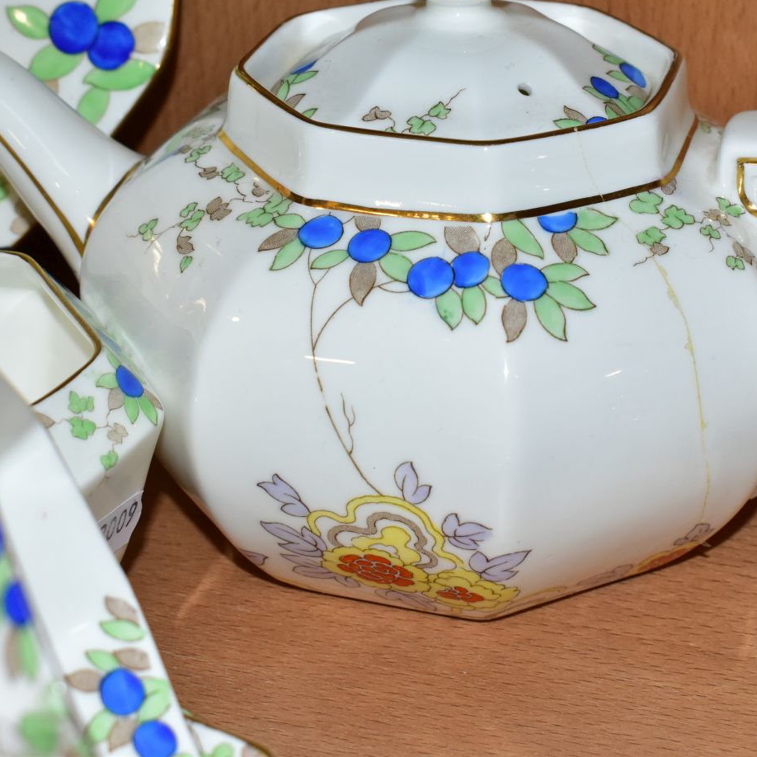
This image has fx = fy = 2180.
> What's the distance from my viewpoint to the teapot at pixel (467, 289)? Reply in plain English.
The distance between the lens and the teapot at pixel (467, 289) is 455mm.
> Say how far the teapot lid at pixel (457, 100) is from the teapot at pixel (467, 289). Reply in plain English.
The teapot at pixel (467, 289) lies at a distance from the teapot lid at pixel (457, 100) of about 48mm.
